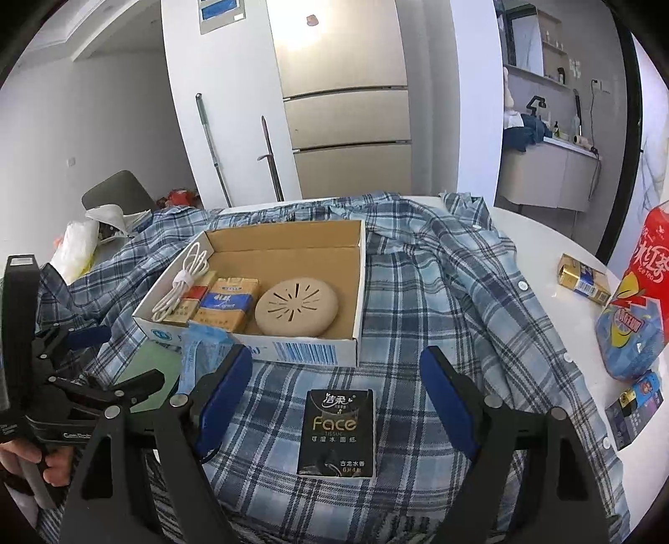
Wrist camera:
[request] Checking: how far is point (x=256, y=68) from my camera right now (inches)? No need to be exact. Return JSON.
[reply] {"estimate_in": 44}
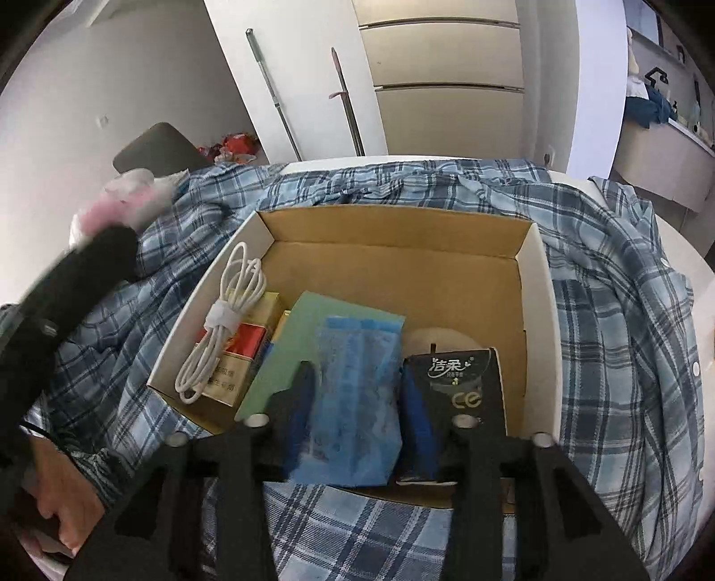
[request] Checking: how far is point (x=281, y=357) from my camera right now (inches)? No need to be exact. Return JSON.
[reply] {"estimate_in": 6}
